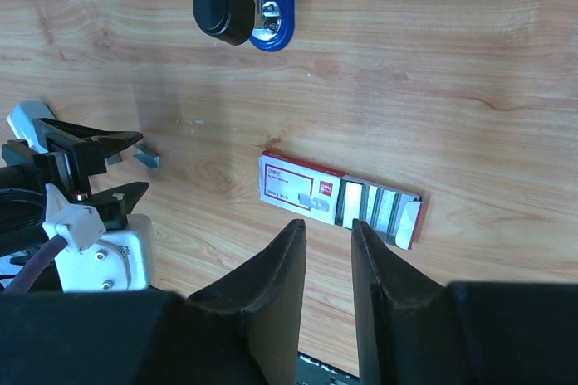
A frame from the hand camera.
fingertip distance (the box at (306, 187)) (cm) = 11
